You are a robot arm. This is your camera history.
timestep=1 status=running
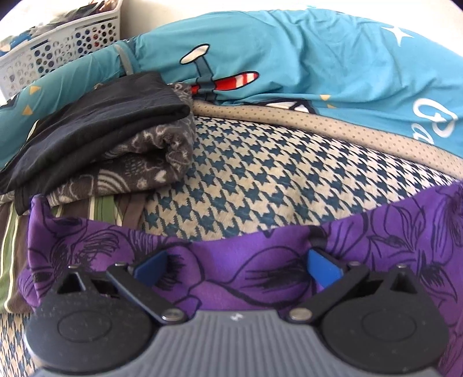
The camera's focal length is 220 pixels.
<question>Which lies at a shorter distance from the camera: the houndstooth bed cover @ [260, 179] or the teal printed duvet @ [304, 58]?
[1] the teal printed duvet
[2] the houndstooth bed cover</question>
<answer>2</answer>
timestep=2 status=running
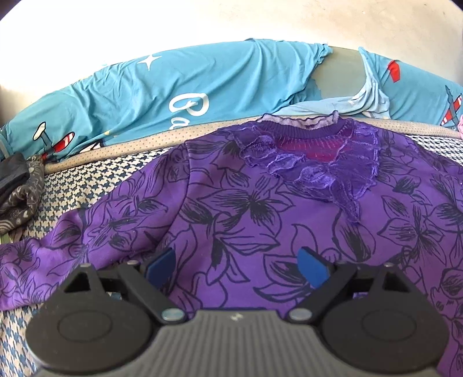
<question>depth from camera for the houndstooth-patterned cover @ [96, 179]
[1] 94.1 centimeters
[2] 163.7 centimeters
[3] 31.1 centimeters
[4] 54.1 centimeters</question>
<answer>3</answer>
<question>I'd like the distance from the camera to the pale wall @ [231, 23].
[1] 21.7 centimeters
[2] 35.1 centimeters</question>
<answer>2</answer>
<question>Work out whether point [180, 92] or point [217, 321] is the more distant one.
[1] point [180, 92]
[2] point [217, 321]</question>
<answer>1</answer>
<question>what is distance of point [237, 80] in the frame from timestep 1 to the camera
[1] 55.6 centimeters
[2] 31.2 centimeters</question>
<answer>2</answer>
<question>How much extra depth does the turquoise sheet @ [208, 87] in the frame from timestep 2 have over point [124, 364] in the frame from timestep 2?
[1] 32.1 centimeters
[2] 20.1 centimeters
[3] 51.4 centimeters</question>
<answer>1</answer>
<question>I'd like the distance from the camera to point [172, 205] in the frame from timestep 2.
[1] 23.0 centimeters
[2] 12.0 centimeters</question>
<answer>1</answer>
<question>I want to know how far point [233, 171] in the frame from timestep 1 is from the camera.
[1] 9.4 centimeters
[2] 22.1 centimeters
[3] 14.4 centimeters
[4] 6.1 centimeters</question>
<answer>2</answer>
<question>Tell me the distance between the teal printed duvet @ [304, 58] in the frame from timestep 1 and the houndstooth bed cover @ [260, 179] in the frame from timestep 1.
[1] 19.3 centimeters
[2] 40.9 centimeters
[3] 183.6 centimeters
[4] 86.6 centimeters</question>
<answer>1</answer>
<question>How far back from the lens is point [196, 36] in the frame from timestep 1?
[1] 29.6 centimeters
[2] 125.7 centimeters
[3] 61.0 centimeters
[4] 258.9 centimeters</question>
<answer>1</answer>
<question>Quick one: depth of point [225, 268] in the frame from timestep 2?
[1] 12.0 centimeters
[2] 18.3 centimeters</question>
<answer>2</answer>
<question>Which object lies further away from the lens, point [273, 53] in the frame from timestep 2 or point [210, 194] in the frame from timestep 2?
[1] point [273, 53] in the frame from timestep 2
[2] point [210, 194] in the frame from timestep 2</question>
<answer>1</answer>
